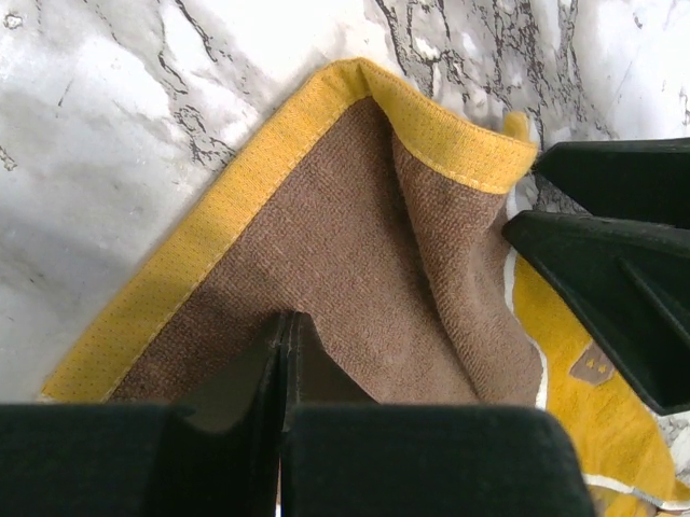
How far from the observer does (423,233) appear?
14.6 cm

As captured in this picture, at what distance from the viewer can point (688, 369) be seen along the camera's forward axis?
0.526 feet

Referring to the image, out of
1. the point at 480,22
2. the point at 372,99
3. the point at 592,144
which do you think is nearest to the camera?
the point at 372,99

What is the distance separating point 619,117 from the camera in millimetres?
242

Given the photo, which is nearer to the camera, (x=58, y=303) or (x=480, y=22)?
(x=58, y=303)

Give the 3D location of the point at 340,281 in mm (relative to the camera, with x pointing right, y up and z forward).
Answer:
(-2, -8, 152)

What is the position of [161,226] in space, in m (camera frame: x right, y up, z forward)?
(-0.049, 0.009, 0.122)

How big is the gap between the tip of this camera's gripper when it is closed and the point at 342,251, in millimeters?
29

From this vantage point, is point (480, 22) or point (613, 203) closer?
point (480, 22)

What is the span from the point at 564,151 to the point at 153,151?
0.16m

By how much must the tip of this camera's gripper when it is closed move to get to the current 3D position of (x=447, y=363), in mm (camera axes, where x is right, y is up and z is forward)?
(59, -21, 39)

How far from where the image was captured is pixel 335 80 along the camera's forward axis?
0.451 ft

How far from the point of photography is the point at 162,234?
0.12 metres

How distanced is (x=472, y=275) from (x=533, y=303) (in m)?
0.06

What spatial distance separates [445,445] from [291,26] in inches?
5.02

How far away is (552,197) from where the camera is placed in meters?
0.22

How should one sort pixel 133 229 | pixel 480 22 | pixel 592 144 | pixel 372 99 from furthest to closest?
pixel 592 144, pixel 480 22, pixel 372 99, pixel 133 229

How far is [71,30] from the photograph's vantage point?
0.10 metres

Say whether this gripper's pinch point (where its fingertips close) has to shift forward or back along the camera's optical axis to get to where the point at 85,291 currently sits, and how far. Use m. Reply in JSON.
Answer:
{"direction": "back", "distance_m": 0.034}

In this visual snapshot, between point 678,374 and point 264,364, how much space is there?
0.471ft

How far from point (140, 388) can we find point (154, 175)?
0.06 m

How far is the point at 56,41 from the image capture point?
0.10 m

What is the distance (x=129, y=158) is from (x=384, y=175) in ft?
0.26

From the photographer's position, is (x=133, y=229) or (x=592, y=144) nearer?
(x=133, y=229)

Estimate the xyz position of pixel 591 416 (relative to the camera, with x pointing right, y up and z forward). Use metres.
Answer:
(0.139, -0.090, 0.273)

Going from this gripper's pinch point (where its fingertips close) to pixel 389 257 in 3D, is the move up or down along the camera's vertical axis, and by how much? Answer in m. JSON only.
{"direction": "up", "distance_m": 0.020}

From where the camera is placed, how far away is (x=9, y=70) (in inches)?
3.74
